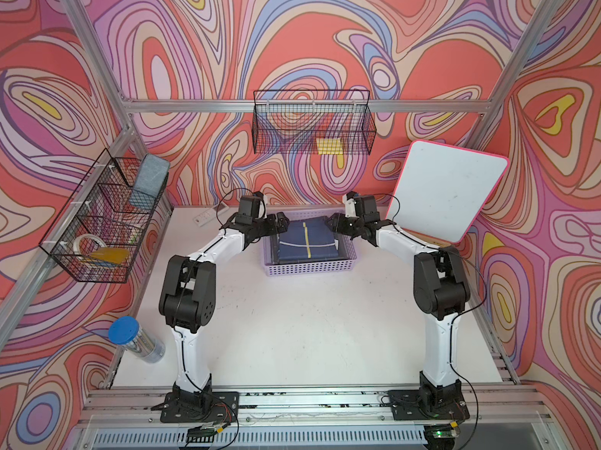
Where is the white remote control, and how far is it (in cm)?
(203, 218), 116.3 cm
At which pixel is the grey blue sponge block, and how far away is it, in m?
(153, 172), 0.822 m
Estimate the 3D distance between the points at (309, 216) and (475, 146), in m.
0.65
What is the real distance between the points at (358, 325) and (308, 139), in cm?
66.8
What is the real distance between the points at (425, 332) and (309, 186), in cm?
73.0
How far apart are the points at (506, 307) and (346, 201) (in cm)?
59.5
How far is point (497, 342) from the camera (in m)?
0.91
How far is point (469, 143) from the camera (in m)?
1.01
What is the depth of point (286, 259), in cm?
99.4
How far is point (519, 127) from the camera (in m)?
0.82
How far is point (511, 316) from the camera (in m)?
0.86
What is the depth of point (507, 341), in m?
0.88
